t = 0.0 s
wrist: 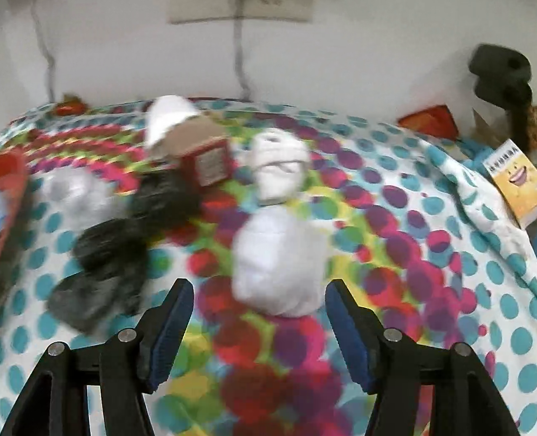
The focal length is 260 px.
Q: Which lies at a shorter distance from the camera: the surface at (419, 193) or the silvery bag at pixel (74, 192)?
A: Pretty sure it's the silvery bag at pixel (74, 192).
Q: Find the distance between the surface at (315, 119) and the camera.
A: 28.7 centimeters.
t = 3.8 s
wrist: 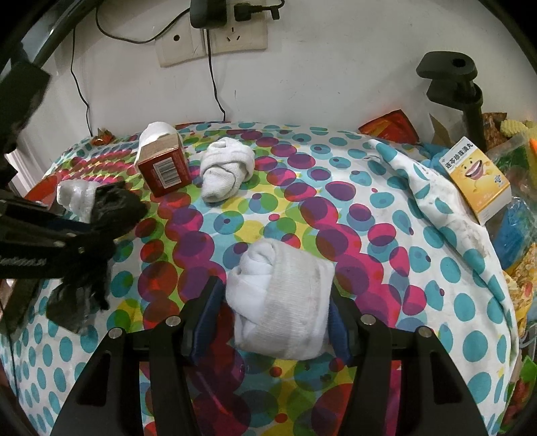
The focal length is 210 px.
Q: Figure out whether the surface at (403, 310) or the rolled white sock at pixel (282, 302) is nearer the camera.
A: The rolled white sock at pixel (282, 302) is nearer the lens.
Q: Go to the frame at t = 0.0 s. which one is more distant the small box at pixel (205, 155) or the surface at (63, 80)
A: The surface at (63, 80) is further.
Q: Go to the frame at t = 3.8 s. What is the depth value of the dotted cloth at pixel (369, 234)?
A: 14.4 centimeters or so.
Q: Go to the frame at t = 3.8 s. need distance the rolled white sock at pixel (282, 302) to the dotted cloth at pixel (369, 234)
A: roughly 10.0 centimeters
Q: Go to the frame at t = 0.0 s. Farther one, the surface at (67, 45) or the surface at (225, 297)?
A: The surface at (67, 45) is farther.
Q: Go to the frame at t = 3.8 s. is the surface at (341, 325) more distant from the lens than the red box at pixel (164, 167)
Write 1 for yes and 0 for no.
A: 0
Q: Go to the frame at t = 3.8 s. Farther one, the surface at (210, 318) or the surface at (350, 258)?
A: The surface at (350, 258) is more distant.
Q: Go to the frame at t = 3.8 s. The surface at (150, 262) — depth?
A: That's 14.0 centimeters.
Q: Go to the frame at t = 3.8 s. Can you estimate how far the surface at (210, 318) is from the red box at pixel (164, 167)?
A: Around 14.6 centimeters, point to point.
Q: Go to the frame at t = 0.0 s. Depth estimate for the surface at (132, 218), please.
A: Looks like 15.8 centimeters.
